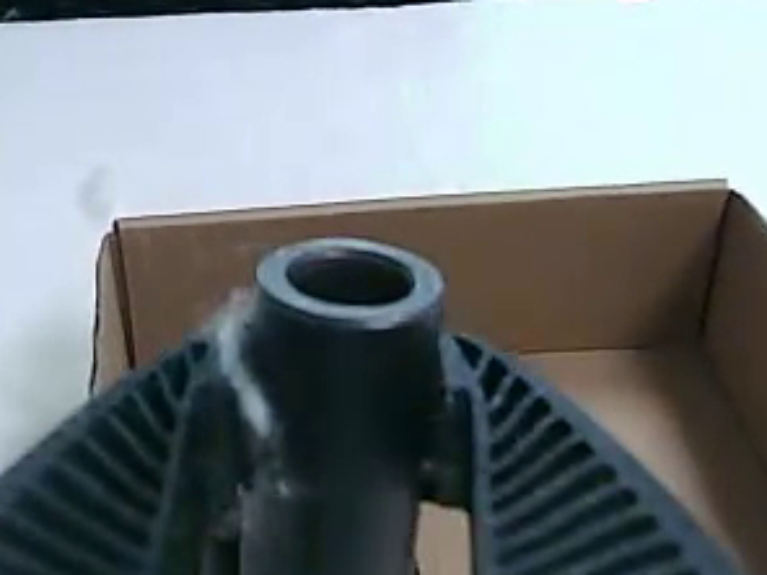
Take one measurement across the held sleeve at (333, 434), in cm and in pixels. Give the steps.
True size ≈ 2.1 cm
Opposite edges: (252, 441), (448, 426)
Apparent size = √((448 - 252)² + (441 - 426)²) = 197 px
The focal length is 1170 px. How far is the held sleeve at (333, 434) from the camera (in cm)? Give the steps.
Distance from the camera = focal length × true size / apparent size = 1170 × 2.1 / 197 = 12.5 cm
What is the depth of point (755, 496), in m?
0.26
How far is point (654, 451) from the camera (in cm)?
27.0
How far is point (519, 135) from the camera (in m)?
0.38
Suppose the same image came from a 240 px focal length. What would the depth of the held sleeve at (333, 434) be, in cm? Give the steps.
Distance from the camera = focal length × true size / apparent size = 240 × 2.1 / 197 = 2.6 cm
